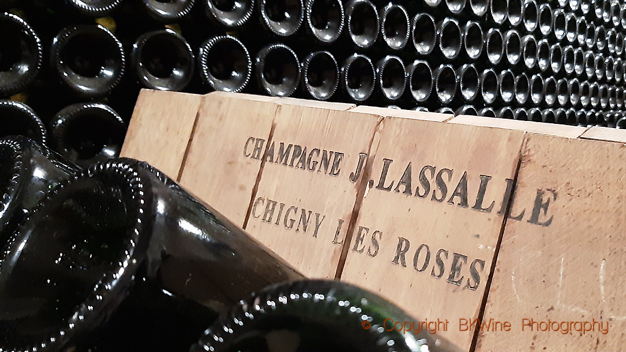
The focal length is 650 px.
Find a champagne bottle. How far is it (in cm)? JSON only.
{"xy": [87, 133], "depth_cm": 75.5}
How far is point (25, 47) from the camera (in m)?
0.682
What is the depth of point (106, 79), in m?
0.738
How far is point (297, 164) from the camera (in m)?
0.569
